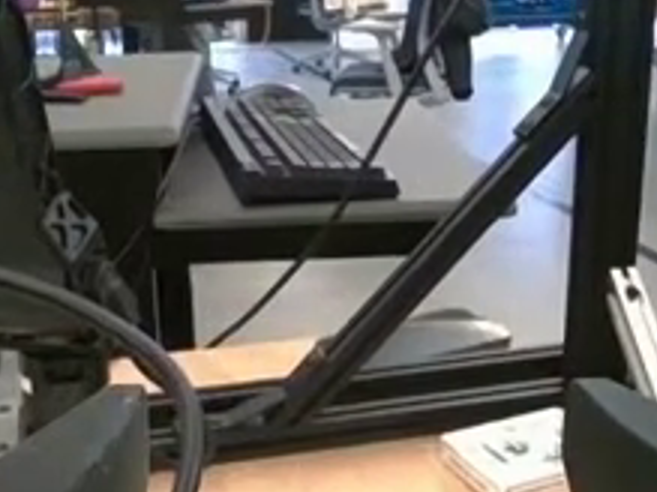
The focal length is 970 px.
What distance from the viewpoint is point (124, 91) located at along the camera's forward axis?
1.126 m

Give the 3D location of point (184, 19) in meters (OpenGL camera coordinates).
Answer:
(-0.499, 0.777, -3.311)

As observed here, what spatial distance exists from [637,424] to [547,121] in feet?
1.781

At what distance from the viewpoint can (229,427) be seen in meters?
0.614

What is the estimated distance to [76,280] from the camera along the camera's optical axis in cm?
55.0

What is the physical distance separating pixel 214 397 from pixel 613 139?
0.310 m

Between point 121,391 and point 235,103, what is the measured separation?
46.67 inches

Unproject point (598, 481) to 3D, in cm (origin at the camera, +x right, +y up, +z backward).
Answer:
(2.7, -2.4, -9.9)

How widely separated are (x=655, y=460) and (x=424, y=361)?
0.629m

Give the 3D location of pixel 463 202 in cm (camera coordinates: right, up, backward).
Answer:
(8.4, 2.8, -62.4)

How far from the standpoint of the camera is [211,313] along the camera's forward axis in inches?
37.37

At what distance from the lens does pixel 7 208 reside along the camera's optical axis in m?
0.521

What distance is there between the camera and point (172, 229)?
0.907 m

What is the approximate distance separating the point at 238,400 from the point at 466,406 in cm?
15.3

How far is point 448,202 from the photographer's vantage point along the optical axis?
0.926 metres

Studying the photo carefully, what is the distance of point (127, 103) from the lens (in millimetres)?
1065

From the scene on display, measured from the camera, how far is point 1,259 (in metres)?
0.537

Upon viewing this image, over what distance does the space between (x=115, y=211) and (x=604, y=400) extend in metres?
0.872
